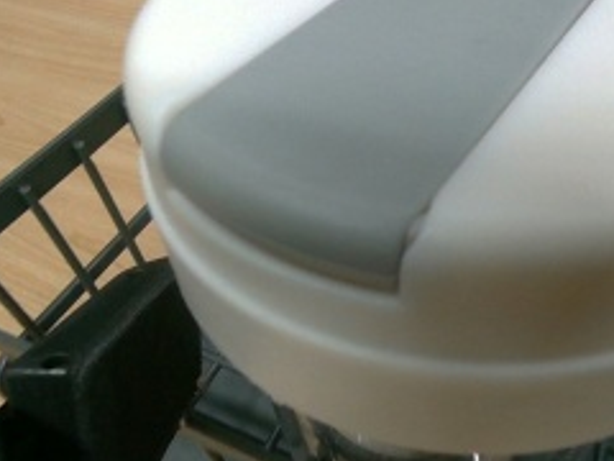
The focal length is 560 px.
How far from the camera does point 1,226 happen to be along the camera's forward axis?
0.145 m

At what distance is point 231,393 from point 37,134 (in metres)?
0.228

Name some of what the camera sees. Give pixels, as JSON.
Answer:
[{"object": "black wire basket", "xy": [14, 206]}]

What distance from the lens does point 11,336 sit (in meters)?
0.107

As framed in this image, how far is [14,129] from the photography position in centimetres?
34.6

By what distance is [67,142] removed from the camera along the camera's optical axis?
15.7 cm

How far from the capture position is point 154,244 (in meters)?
0.261

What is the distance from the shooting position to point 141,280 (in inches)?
3.24

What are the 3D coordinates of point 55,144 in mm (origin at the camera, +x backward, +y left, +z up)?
(-153, 65, 22)

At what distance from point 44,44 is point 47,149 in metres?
0.308

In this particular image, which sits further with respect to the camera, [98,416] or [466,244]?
[98,416]

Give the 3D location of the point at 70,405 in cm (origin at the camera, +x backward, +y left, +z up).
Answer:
(-6.3, 2.6, -1.9)

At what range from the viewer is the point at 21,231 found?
28.2 cm

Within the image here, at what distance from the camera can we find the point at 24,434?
0.065 metres

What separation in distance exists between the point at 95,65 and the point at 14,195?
0.270m

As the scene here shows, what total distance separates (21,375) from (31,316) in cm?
20.3
